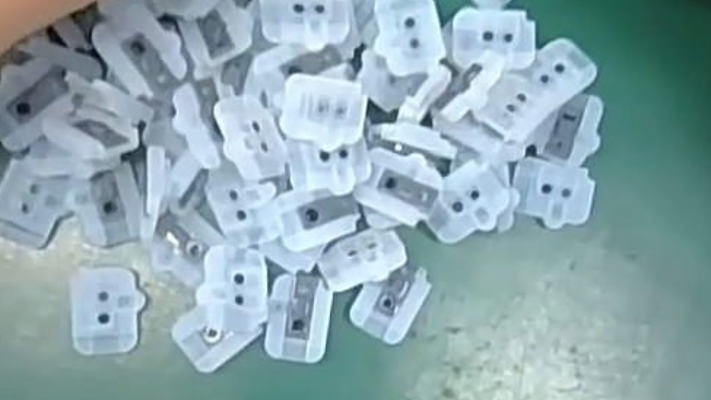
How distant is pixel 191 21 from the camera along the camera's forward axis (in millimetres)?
235

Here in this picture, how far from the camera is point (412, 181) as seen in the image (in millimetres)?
237

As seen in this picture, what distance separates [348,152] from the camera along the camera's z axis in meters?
0.237

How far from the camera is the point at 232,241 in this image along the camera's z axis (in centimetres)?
23.9

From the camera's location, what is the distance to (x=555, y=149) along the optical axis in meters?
0.248

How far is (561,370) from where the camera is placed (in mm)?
250

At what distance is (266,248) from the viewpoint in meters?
0.240

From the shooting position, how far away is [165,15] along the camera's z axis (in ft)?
0.789

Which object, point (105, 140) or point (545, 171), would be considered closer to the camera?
point (105, 140)

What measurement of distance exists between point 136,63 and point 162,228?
0.134 ft

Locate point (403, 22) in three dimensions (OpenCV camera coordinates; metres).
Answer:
(0.012, -0.045, 0.238)

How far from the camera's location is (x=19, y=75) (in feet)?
0.757

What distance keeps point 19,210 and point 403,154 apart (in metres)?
0.096

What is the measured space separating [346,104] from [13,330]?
100 millimetres

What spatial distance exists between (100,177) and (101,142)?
0.045 feet

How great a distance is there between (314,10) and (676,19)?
11.2 centimetres

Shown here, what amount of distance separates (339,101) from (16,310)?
0.096 m

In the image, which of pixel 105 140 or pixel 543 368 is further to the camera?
pixel 543 368

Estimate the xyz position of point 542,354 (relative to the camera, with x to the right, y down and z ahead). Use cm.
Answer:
(5.0, 4.1, 25.1)

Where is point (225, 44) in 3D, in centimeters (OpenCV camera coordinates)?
(-3.2, -3.8, 23.0)

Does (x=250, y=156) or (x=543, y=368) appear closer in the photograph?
(x=250, y=156)
